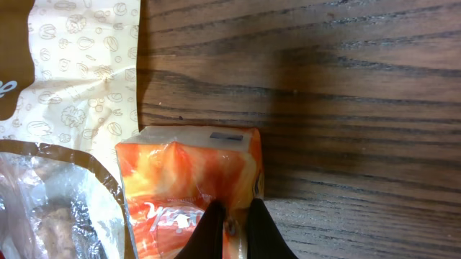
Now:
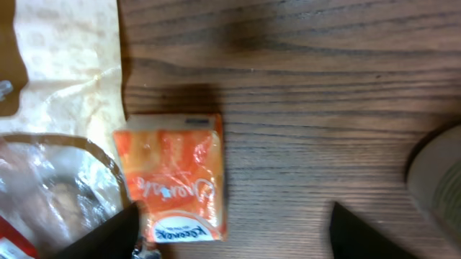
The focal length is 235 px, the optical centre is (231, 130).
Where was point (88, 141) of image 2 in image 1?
[92, 158]
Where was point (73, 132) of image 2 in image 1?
[73, 145]
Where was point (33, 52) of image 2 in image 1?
[42, 46]
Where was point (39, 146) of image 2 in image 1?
[32, 159]
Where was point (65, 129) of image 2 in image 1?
[64, 141]
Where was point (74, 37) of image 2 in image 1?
[89, 31]
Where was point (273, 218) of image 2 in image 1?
out of view
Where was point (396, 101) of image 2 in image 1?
out of view
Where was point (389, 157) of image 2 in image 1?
out of view
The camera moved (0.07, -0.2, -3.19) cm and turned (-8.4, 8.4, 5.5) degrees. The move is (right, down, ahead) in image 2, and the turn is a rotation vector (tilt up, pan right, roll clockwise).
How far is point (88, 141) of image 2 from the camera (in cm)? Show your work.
In image 1: (92, 158)
Lens distortion: small
Corrected for the turn = (92, 158) rotated by (8.4, -8.4, -5.5) degrees = (45, 141)
Parallax in x = 45 − 88 = -43 px
Pixels from centre = 45 − 231 = -186 px
Depth = (focal length × move right − pixels from centre × move ahead) / parallax = (235 × 0.07 − (-186) × (-3.19)) / (-43) = (16.45 − 593.34) / (-43) = -576.89 / (-43) = 13.4 cm
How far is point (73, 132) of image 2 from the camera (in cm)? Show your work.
In image 1: (73, 145)
Lens distortion: small
Corrected for the turn = (73, 145) rotated by (8.4, -8.4, -5.5) degrees = (19, 129)
Parallax in x = 19 − 73 = -54 px
Pixels from centre = 19 − 231 = -212 px
Depth = (focal length × move right − pixels from centre × move ahead) / parallax = (235 × 0.07 − (-212) × (-3.19)) / (-54) = (16.45 − 676.28) / (-54) = -659.83 / (-54) = 12.2 cm
